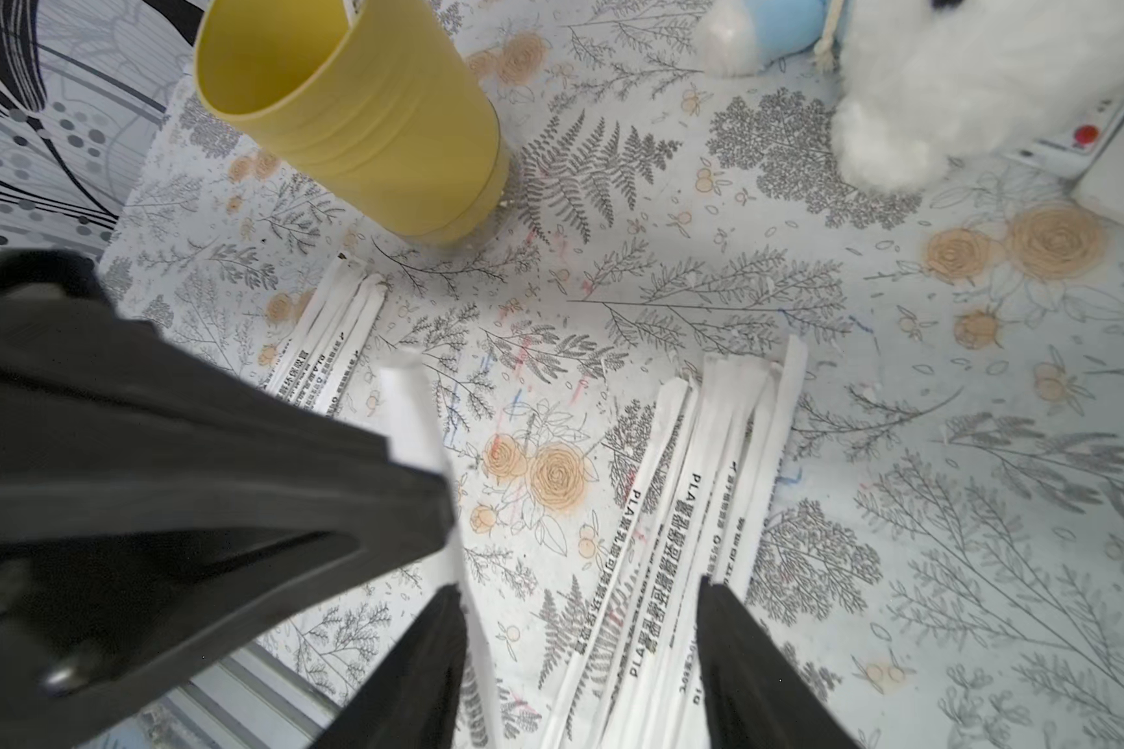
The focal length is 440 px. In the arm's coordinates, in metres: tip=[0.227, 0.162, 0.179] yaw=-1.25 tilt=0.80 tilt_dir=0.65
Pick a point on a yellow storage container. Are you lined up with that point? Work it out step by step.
Yellow storage container: at (356, 106)
Spot straight below the gripper: (674, 541)
Gap right in the picture ≈ -0.118 m
Gap up in the picture ≈ 0.181 m
Picture right, in the arm's axes = (cos(yaw), sin(yaw)) = (cos(-1.25), sin(-1.25)) = (0.315, -0.949)
Picture up, in the arm's axes = (-sin(yaw), cos(yaw)) = (0.949, 0.315)
Move = gap right * picture right + gap up * picture up = -0.118 * (0.315, -0.949) + 0.181 * (0.949, 0.315) = (0.135, 0.169) m
Goal = tip + move = (0.227, 0.162) + (0.135, 0.169) = (0.362, 0.331) m
Length of the move = sqrt(0.135^2 + 0.169^2) = 0.216 m
Lined up (within 0.02 m)? 0.216 >= 0.02, so no
